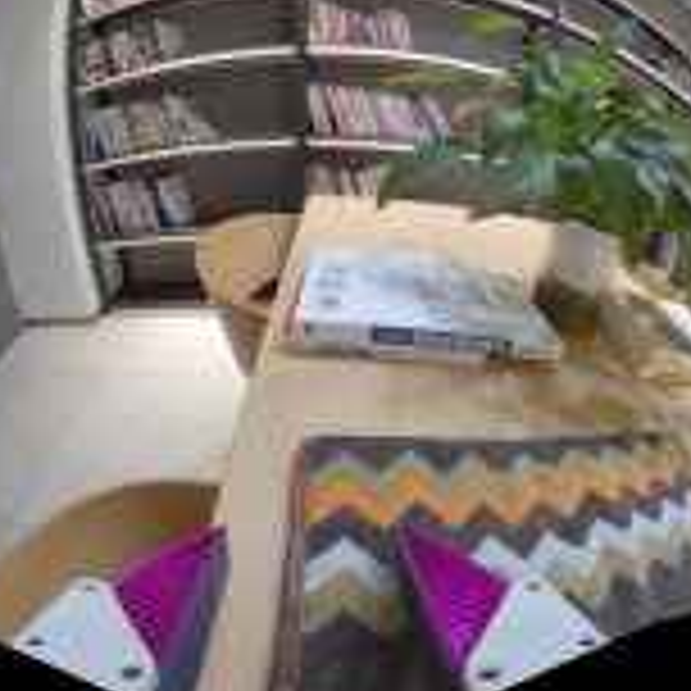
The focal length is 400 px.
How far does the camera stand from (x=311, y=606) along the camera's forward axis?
15.9 cm

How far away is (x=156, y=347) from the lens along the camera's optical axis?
1.63 metres

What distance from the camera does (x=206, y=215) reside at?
72.09 inches

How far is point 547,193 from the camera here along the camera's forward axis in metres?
0.29

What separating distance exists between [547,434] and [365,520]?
0.18 meters

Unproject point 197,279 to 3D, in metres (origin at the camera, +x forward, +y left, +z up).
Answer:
(2.089, 0.811, 0.378)

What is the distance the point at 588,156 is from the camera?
9.93 inches

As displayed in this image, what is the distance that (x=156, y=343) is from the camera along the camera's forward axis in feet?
5.46

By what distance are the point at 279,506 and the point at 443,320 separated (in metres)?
0.22

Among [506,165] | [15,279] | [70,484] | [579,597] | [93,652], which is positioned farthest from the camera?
[15,279]

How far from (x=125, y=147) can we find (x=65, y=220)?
0.44m

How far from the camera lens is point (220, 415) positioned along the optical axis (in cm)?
132.2

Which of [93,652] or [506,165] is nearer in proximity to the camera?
[93,652]

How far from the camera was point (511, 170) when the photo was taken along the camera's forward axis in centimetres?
31.1

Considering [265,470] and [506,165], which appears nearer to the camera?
[265,470]

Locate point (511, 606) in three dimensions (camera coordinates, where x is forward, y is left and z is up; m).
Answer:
(0.084, -0.048, -0.069)

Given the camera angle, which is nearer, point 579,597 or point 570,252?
point 579,597

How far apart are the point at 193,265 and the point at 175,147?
75.6cm

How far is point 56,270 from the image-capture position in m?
1.58

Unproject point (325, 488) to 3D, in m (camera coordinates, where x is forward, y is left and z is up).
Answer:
(0.221, 0.011, -0.083)

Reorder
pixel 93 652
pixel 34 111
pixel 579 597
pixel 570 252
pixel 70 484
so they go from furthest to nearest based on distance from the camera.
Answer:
1. pixel 34 111
2. pixel 70 484
3. pixel 570 252
4. pixel 579 597
5. pixel 93 652

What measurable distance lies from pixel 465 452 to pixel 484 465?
16 millimetres
